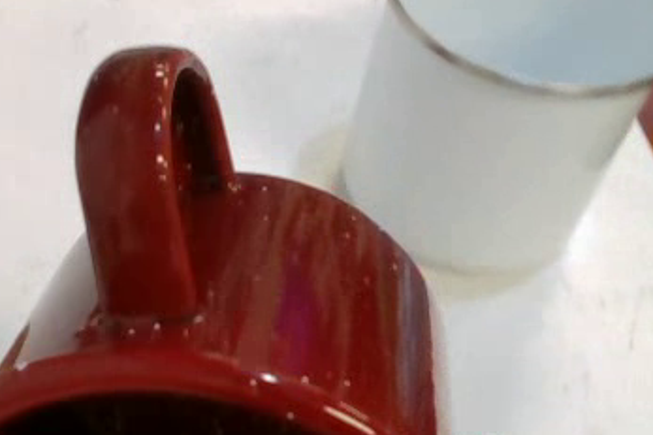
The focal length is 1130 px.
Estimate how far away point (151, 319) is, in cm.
13.6
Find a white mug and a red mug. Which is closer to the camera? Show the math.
White mug: pixel (527, 38), depth ≈ 45.7 cm
Red mug: pixel (217, 371), depth ≈ 12.8 cm
Depths: 12.8 < 45.7
Closer: red mug
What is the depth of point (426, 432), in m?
0.15
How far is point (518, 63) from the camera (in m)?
0.46
